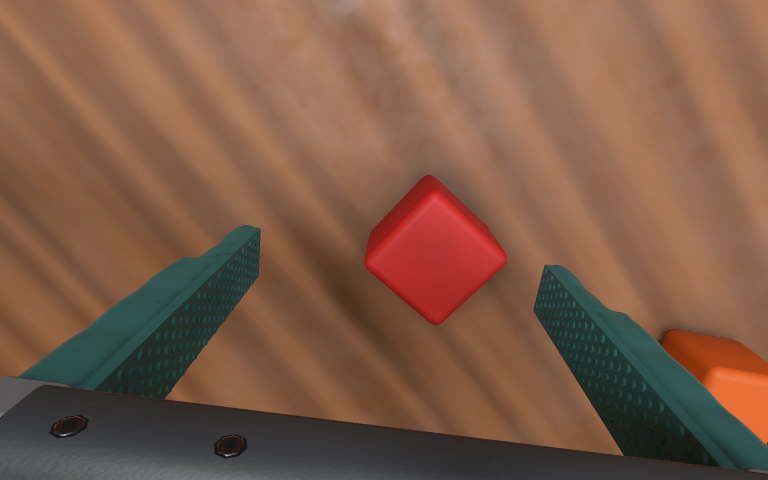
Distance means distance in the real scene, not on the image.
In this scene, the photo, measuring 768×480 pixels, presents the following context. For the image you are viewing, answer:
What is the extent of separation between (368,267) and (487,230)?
0.250ft

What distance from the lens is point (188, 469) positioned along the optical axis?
0.206 feet

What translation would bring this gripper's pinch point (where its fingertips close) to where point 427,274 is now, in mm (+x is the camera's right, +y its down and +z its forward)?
(17, 5, 42)

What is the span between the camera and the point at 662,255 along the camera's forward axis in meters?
0.304

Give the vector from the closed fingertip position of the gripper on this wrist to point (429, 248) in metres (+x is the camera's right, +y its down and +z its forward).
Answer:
(0.017, -0.009, 0.037)

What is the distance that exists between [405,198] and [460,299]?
0.236ft

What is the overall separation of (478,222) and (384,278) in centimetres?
6.6

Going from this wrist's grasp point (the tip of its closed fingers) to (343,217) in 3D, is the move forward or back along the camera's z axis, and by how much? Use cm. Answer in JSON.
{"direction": "forward", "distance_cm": 9.6}

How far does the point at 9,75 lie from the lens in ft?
0.926

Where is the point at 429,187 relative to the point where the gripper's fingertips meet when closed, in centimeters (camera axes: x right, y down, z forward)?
(1.8, -4.3, 4.2)

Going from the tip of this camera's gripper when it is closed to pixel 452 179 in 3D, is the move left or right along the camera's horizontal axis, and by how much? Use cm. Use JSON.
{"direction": "right", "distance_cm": 3.7}

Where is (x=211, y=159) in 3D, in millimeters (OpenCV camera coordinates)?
(-112, -52, 294)

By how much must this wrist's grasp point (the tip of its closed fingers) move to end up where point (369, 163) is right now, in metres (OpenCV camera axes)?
(-0.017, -0.063, 0.084)

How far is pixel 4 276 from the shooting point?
325 mm

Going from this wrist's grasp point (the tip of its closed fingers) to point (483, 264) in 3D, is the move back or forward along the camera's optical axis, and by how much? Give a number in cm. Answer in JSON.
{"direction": "forward", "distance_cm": 3.9}

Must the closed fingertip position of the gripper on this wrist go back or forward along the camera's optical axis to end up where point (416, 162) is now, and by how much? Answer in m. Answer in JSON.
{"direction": "forward", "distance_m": 0.083}

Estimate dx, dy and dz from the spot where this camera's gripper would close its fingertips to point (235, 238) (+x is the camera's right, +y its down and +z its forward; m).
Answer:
(-0.068, -0.014, -0.024)

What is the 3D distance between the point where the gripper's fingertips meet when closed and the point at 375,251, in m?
0.044

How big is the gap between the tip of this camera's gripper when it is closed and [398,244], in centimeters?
3.9

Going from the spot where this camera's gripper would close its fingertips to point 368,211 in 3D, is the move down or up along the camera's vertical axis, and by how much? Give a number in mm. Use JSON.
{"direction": "up", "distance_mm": 33}
